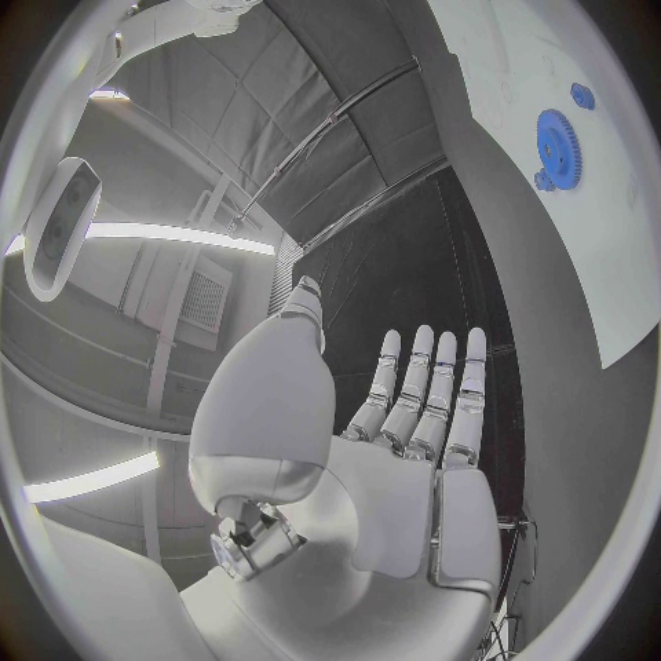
Operator: Who's closer to the camera, the spot at (267,230) or the spot at (167,343)?
Robot: The spot at (167,343).
Operator: Say the depth of the spot at (178,285). In m, please. A rough figure will do.
Robot: 1.6 metres.
Operator: Depth reading at the spot at (210,343), in m? A rough figure will do.
Robot: 1.9 metres.
